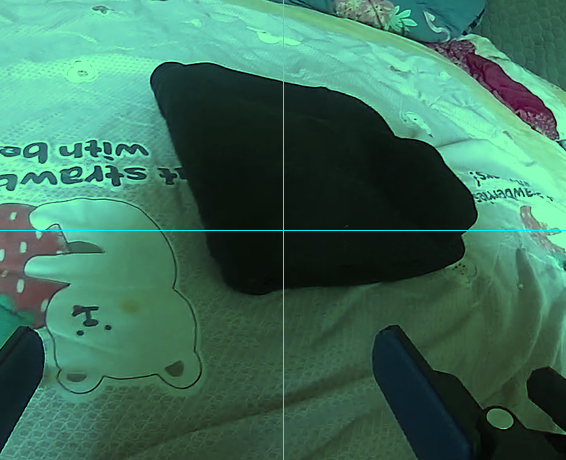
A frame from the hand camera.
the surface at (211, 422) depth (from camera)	17 cm
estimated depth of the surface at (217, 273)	25 cm
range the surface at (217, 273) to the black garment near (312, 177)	8 cm
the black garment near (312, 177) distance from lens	25 cm
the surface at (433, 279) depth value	31 cm
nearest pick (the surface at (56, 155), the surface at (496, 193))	the surface at (56, 155)
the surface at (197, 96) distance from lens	30 cm
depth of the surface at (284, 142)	27 cm
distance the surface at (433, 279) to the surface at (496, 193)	27 cm
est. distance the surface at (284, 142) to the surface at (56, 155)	17 cm
